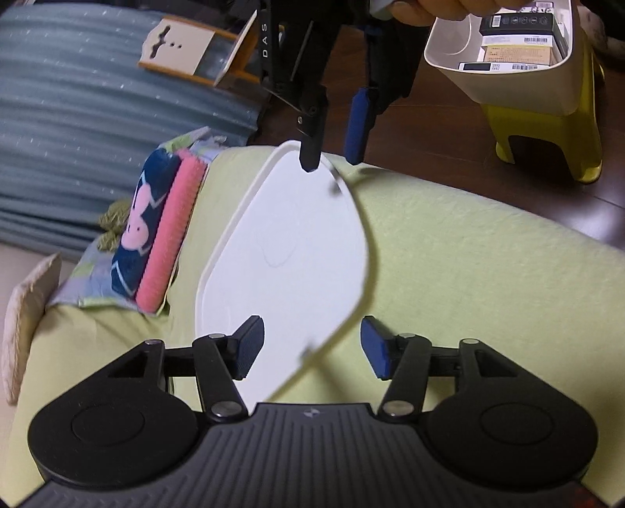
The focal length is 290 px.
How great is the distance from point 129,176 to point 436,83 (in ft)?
5.359

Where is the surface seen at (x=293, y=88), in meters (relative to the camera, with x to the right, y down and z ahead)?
(-0.012, -0.090, 0.141)

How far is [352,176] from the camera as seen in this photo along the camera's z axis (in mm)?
215

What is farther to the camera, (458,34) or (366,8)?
(458,34)

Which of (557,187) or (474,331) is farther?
(557,187)

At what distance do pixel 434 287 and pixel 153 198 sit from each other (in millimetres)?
811

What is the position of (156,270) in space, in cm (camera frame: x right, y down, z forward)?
(-47.5, 4.7, 77.9)

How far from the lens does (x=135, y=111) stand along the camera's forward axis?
1.304 metres

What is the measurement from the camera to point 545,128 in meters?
0.290

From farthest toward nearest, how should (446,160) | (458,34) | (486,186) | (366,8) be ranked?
1. (446,160)
2. (486,186)
3. (458,34)
4. (366,8)

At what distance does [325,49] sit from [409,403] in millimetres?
160

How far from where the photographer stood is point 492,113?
35.6cm

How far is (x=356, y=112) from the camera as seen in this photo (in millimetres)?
183

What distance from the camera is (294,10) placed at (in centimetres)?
10.5

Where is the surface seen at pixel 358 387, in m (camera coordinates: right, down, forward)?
(0.023, 0.073, 0.147)

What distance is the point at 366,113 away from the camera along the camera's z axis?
0.591 feet

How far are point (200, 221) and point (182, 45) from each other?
141.9 cm

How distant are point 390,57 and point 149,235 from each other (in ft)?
2.661

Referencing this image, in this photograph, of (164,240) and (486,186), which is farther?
(164,240)

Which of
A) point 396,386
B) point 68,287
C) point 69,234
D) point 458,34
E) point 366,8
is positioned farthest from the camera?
point 69,234

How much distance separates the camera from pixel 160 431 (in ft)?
0.158

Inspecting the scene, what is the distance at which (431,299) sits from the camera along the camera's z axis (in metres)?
0.133

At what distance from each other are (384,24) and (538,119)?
319 millimetres
